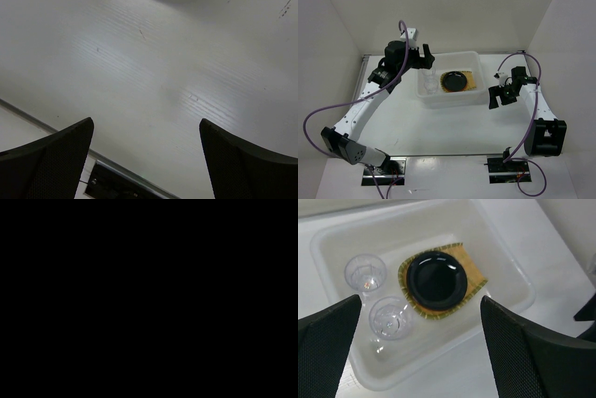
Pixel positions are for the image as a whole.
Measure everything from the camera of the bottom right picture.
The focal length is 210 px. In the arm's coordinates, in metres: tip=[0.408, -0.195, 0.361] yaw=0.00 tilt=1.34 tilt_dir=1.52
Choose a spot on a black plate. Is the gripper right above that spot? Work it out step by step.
Black plate: pixel (436, 279)
Spot straight below the gripper: (389, 350)
Error right in the image ≈ 0.094 m
Error up in the image ≈ 0.158 m
Image right, in the arm's axes = (cos(yaw), sin(yaw)) = (cos(0.00), sin(0.00)) = (1.000, 0.000)
Image up, in the arm's axes = (-sin(yaw), cos(yaw)) = (0.000, 1.000)
Move = error right × image right + error up × image up = 0.094 × (1.000, 0.000) + 0.158 × (0.000, 1.000) = (0.094, 0.158) m
New position = tip + move = (0.408, -0.195) + (0.094, 0.158) = (0.502, -0.037) m
Distance to move = √(0.094² + 0.158²) = 0.184 m
Lined up (within 0.02 m)? 0.184 ≥ 0.02, so no
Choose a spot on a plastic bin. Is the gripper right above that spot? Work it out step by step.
Plastic bin: pixel (327, 237)
Spot straight below the gripper: (389, 350)
Error right in the image ≈ -0.140 m
Error up in the image ≈ 0.182 m
Image right, in the arm's axes = (cos(yaw), sin(yaw)) = (cos(0.00), sin(0.00)) = (1.000, 0.000)
Image up, in the arm's axes = (-sin(yaw), cos(yaw)) = (0.000, 1.000)
Move = error right × image right + error up × image up = -0.140 × (1.000, 0.000) + 0.182 × (0.000, 1.000) = (-0.140, 0.182) m
New position = tip + move = (0.408, -0.195) + (-0.140, 0.182) = (0.268, -0.013) m
Distance to move = √((-0.140)² + 0.182²) = 0.230 m
Lined up (within 0.02 m)? 0.230 ≥ 0.02, so no
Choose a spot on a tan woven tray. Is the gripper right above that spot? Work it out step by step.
Tan woven tray: pixel (473, 273)
Spot straight below the gripper: (389, 350)
Error right in the image ≈ 0.198 m
Error up in the image ≈ 0.191 m
Image right, in the arm's axes = (cos(yaw), sin(yaw)) = (cos(0.00), sin(0.00)) = (1.000, 0.000)
Image up, in the arm's axes = (-sin(yaw), cos(yaw)) = (0.000, 1.000)
Move = error right × image right + error up × image up = 0.198 × (1.000, 0.000) + 0.191 × (0.000, 1.000) = (0.198, 0.191) m
New position = tip + move = (0.408, -0.195) + (0.198, 0.191) = (0.606, -0.004) m
Distance to move = √(0.198² + 0.191²) = 0.275 m
Lined up (within 0.02 m)? 0.275 ≥ 0.02, so no
